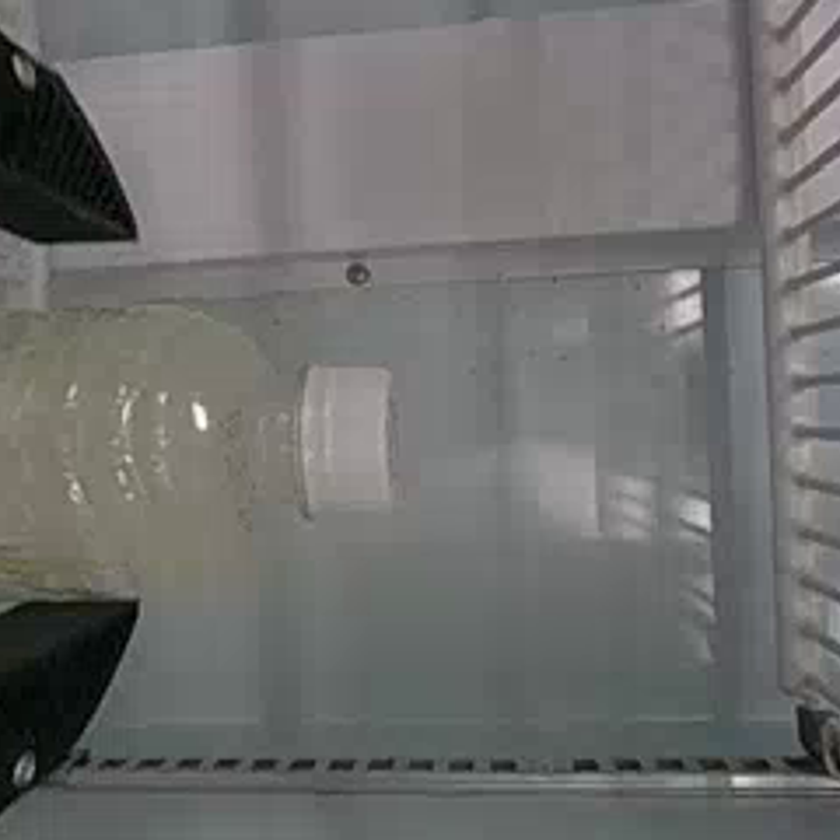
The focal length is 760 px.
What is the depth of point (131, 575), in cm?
15.1
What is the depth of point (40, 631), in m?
0.144
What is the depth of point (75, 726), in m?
0.144
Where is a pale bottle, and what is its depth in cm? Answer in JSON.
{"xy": [152, 449], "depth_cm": 14.2}
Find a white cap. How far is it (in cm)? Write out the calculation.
Location: (348, 435)
Endpoints: (346, 369), (346, 505)
Span in the image = 505 - 369 = 136 px
Actual span ≈ 2.7 cm
Distance from the camera = focal length × actual span / span in the image = 760 × 2.7 / 136 = 15.1 cm
